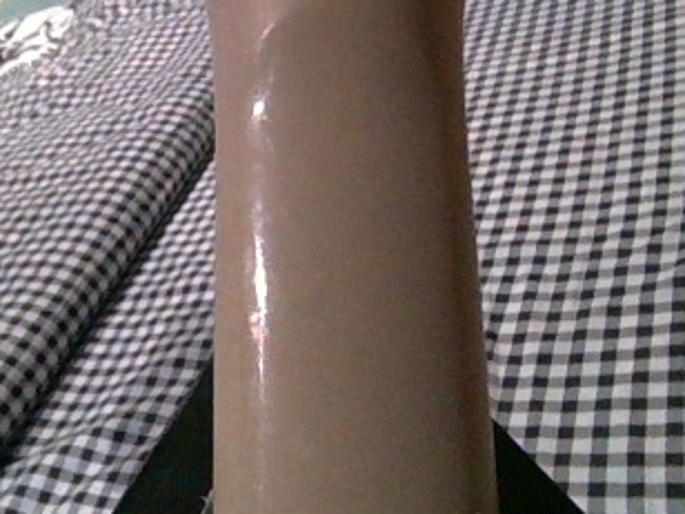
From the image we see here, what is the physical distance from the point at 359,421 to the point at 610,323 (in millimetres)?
619

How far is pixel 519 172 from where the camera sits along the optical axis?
0.852 m

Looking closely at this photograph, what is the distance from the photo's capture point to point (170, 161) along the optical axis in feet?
3.473

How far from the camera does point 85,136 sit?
44.61 inches

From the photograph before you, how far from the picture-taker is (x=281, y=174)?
0.071m

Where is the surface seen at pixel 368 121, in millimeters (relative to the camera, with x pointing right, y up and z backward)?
(2, 11, -72)

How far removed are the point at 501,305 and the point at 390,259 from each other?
65.8 centimetres

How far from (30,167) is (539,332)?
0.718 meters

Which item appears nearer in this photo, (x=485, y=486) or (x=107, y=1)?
(x=485, y=486)

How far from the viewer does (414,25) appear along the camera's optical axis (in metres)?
0.075

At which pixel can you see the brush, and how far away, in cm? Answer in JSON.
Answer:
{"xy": [343, 81], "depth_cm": 7.2}

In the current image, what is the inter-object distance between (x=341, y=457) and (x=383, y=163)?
23 millimetres

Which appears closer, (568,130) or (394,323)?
(394,323)

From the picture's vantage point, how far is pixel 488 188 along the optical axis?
0.851m

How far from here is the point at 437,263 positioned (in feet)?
0.233

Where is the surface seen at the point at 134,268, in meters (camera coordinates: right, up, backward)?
(-0.230, -0.012, -0.968)

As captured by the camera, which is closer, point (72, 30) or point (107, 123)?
point (107, 123)

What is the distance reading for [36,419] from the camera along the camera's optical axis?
82.1cm
